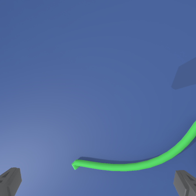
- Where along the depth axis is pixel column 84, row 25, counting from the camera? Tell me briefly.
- Around 0.177 meters.
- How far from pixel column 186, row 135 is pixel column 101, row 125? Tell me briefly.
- Estimated: 0.073 meters.
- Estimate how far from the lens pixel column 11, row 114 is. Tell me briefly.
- Approximately 0.231 meters.
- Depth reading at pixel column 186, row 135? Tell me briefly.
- Somewhere near 0.150 meters.
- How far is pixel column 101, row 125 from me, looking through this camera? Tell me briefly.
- Close to 0.184 meters.
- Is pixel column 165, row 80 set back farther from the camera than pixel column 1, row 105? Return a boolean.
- false
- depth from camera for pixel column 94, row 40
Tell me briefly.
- About 0.175 meters from the camera.
